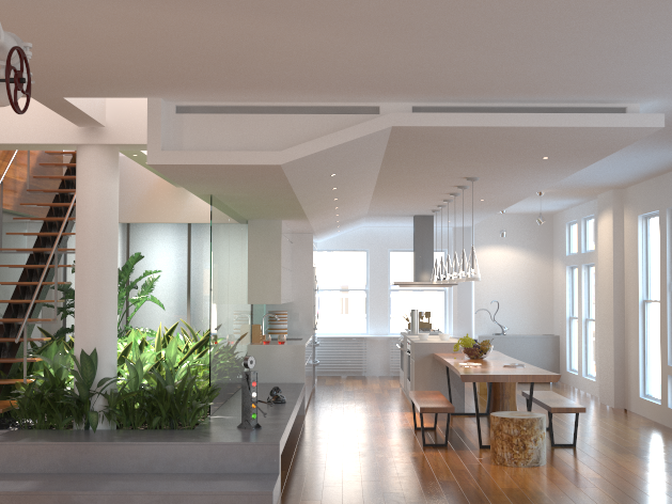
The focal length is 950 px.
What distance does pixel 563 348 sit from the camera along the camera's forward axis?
1483 cm

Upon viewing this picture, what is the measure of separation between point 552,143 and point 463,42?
92.1 inches

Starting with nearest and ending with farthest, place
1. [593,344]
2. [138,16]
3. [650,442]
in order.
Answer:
[138,16], [650,442], [593,344]

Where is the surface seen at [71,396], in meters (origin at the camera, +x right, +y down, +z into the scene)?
(-2.03, 1.11, 7.30)

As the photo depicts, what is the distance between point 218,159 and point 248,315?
5177 mm

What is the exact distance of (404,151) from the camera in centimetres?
736

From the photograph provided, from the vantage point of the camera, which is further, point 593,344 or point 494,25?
point 593,344

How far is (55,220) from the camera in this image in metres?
9.71

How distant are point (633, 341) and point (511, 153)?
475 cm

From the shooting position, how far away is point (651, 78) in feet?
18.4

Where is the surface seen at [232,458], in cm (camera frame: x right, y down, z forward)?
(-73, 145, 667)

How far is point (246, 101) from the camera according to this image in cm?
638

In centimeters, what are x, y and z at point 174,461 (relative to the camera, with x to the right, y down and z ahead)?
(-113, 148, 667)

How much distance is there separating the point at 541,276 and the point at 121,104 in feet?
31.9

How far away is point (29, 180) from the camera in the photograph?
402 inches

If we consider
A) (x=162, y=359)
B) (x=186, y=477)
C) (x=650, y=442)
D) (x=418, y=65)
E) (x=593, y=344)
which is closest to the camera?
(x=418, y=65)

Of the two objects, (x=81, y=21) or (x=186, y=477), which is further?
(x=186, y=477)

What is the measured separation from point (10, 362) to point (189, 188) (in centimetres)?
217

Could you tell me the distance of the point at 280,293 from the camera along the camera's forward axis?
1104 centimetres

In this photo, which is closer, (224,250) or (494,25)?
(494,25)

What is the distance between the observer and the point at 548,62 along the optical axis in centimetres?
524

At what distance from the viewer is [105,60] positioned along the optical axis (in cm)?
526

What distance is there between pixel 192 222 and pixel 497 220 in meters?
5.93
